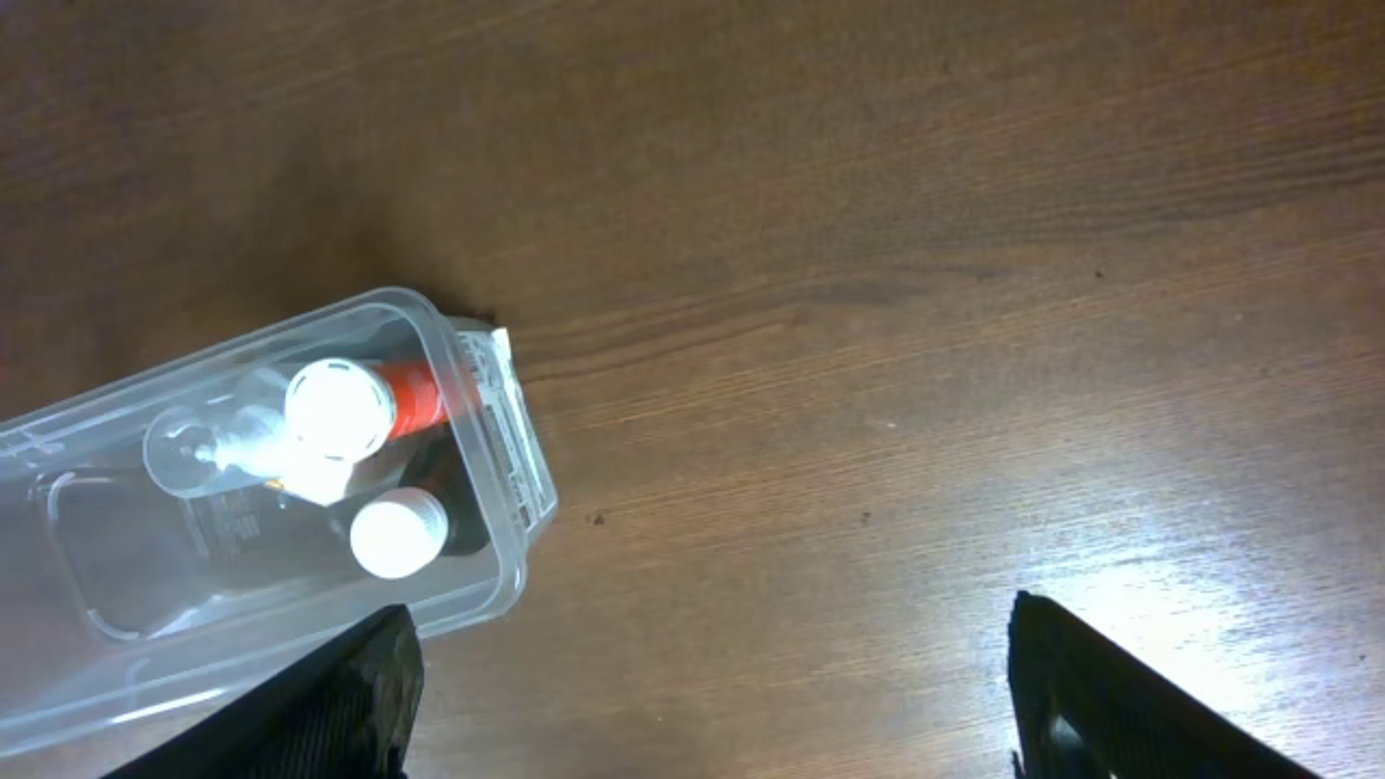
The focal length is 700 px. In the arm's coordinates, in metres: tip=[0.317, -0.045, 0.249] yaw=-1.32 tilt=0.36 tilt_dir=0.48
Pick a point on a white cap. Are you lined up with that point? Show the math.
White cap: at (401, 520)
Going straight down, the gripper lands at: (734, 416)
Gap right in the image ≈ -0.116 m
Gap up in the image ≈ -0.026 m
Image right, in the arm's axes = (cos(yaw), sin(yaw)) = (cos(-1.32), sin(-1.32)) = (0.248, -0.969)
Image up, in the arm's axes = (-sin(yaw), cos(yaw)) = (0.969, 0.248)
Move = gap right × image right + gap up × image up = -0.116 × (0.248, -0.969) + (-0.026) × (0.969, 0.248) = (-0.054, 0.106) m
Target = tip + move = (0.317, -0.045) + (-0.054, 0.106) = (0.263, 0.061) m
Distance to move = √((-0.054)² + 0.106²) = 0.119 m
Lined up (within 0.02 m)? 0.119 ≥ 0.02, so no
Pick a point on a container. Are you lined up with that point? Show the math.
Container: at (176, 591)
Going straight down, the gripper lands at: (734, 416)
Gap right in the image ≈ -0.314 m
Gap up in the image ≈ -0.105 m
Image right, in the arm's axes = (cos(yaw), sin(yaw)) = (cos(-1.32), sin(-1.32)) = (0.248, -0.969)
Image up, in the arm's axes = (-sin(yaw), cos(yaw)) = (0.969, 0.248)
Move = gap right × image right + gap up × image up = -0.314 × (0.248, -0.969) + (-0.105) × (0.969, 0.248) = (-0.180, 0.278) m
Target = tip + move = (0.317, -0.045) + (-0.180, 0.278) = (0.137, 0.233) m
Distance to move = √((-0.180)² + 0.278²) = 0.331 m
Lined up (within 0.02 m)? 0.331 ≥ 0.02, so no
